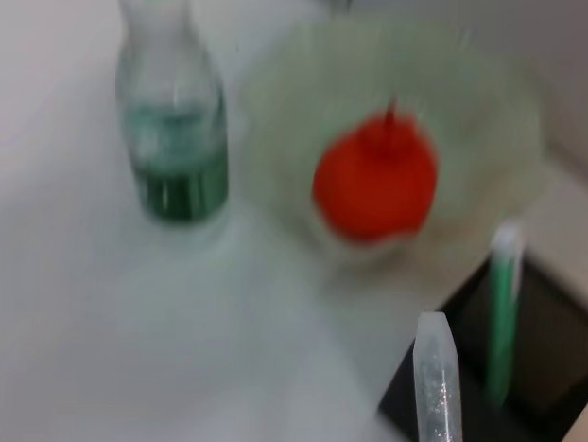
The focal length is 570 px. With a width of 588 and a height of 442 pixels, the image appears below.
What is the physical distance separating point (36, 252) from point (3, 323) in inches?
2.05

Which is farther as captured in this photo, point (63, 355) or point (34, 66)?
point (34, 66)

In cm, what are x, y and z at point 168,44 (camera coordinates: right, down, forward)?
(-6.0, -8.4, 27.6)

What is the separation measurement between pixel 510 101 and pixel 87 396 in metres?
0.353

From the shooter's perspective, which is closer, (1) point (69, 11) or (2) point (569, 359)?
(2) point (569, 359)

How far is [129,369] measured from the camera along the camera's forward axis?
1.159 ft

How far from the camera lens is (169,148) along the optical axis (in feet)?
1.034

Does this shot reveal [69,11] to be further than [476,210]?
Yes

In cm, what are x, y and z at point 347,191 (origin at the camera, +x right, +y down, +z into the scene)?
(3.5, -1.9, 37.2)

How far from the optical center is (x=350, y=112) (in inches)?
18.63

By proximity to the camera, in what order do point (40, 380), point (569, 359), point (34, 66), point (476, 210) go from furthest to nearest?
point (34, 66) > point (476, 210) > point (40, 380) > point (569, 359)

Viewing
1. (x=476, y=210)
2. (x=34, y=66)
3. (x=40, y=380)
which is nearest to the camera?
(x=40, y=380)

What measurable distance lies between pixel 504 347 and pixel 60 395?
0.837 ft

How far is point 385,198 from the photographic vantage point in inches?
14.63

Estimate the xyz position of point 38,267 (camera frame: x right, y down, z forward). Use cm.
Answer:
(-17.0, 3.1, 38.7)

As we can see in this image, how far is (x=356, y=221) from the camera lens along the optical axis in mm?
372

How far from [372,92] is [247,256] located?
180 mm

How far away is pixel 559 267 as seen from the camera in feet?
1.358

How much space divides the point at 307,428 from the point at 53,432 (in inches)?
5.71

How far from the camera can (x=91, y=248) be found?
397mm

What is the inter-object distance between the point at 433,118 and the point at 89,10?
325mm

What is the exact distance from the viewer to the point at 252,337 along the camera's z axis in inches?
14.55

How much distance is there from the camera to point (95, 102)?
0.471m
